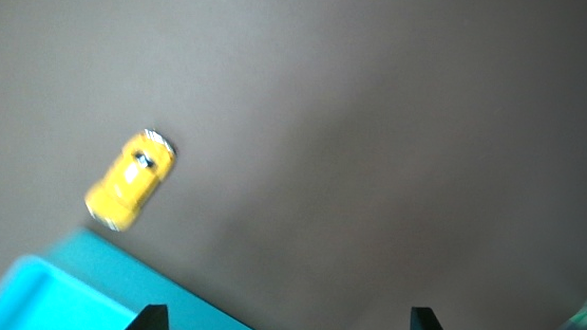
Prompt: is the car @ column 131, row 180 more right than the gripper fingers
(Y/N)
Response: N

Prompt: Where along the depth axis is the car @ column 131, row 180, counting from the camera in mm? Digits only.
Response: 357

